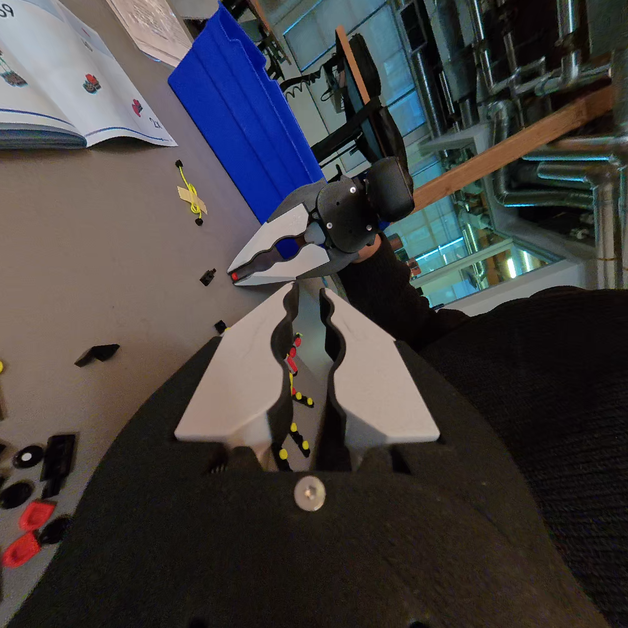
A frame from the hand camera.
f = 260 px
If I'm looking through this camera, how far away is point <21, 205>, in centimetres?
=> Roughly 13.4 cm from the viewpoint.
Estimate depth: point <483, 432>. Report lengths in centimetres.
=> Roughly 6.5 cm.
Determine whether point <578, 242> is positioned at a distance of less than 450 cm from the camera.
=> yes
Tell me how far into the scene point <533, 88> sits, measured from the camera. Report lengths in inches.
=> Approximately 108.4 in.
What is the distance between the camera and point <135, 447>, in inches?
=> About 2.4 in from the camera.
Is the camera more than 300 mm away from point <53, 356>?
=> no
